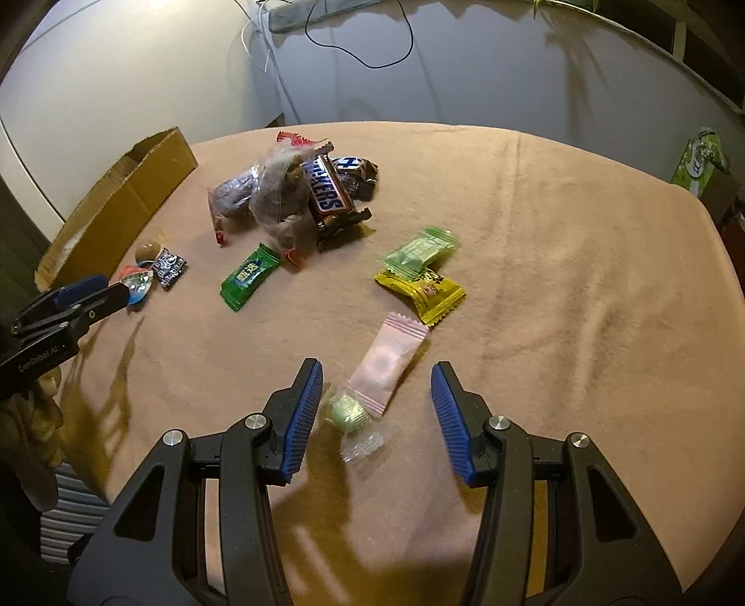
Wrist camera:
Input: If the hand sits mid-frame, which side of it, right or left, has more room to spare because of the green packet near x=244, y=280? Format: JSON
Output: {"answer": "right"}
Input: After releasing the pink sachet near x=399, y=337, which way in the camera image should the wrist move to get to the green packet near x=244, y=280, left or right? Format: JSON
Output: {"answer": "left"}
